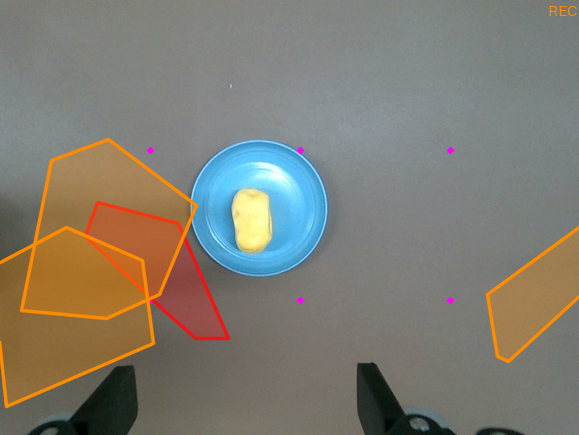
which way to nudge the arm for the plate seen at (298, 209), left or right right
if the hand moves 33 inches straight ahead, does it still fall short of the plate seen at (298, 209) no
